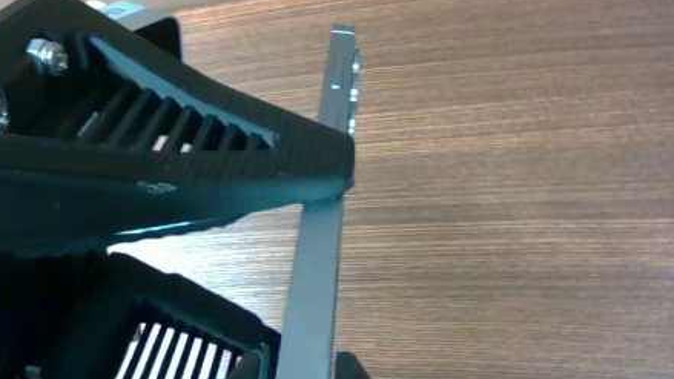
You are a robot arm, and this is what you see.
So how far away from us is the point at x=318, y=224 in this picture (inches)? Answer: 3.6
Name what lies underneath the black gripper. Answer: a brown wood-grain surface
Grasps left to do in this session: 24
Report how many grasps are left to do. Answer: 24 grasps
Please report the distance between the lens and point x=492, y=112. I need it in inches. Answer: 14.7
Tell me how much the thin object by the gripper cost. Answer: can't tell from the photo
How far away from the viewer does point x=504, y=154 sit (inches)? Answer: 14.2
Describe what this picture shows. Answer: A black ribbed gripper is at a thin, flat grey object seen nearly edge-on, above a brown wood-grain surface.
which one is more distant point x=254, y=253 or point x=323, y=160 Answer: point x=254, y=253
